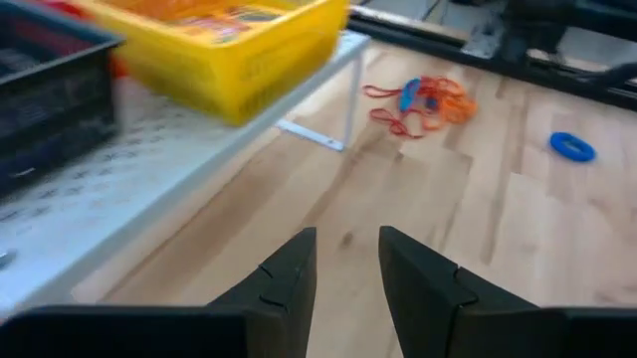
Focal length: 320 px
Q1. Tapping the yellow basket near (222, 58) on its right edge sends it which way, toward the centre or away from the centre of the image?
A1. away from the centre

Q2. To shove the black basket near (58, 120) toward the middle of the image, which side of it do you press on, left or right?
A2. left

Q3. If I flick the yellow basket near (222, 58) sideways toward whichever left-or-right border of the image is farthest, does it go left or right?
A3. right

